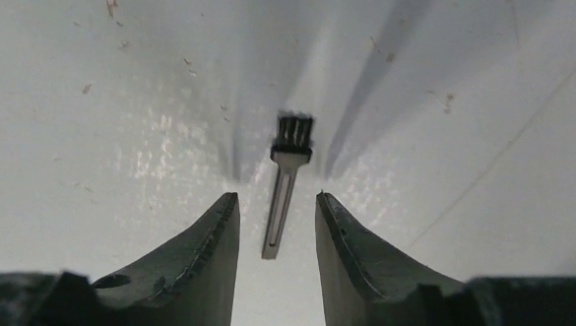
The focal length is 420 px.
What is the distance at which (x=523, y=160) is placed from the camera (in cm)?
15.0

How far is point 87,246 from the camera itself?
179mm

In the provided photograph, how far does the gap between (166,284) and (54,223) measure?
4.70 inches

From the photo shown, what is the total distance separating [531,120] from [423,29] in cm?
5.4

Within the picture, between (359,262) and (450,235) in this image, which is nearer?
(359,262)

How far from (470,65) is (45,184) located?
0.481 feet

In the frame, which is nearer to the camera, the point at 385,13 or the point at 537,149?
the point at 385,13

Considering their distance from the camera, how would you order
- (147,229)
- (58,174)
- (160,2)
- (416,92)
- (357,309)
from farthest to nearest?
(147,229)
(58,174)
(416,92)
(160,2)
(357,309)

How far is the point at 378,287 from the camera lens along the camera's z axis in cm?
7.0

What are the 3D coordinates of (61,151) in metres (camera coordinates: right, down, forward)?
(-0.076, -0.004, 0.139)

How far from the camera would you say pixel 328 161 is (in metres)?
0.147

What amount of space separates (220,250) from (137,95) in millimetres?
58

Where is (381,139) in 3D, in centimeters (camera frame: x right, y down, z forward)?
(3.1, -0.8, 14.0)

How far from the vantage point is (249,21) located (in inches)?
4.27

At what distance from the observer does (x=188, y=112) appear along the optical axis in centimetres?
13.0

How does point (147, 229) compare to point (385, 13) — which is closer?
point (385, 13)

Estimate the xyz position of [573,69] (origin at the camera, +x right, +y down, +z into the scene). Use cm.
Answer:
(8.3, -2.7, 12.3)

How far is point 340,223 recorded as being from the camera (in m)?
0.112

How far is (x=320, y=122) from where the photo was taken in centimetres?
13.4

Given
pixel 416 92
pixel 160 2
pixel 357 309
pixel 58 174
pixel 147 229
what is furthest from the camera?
pixel 147 229

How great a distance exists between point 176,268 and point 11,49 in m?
0.079

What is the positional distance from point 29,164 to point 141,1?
77 mm

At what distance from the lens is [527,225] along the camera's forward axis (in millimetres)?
178
